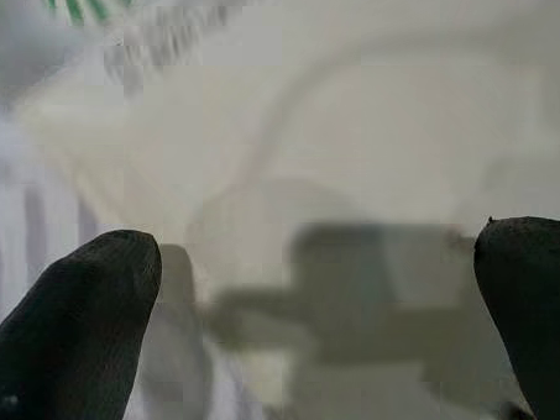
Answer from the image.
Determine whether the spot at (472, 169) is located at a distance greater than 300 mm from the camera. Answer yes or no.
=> no
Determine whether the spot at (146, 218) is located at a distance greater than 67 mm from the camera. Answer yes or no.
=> yes
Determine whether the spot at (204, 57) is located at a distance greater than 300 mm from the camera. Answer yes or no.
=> no
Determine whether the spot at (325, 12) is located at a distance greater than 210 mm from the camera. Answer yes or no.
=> no
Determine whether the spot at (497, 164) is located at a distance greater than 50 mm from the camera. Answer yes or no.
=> yes
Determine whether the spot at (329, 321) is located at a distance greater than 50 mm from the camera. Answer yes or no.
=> yes
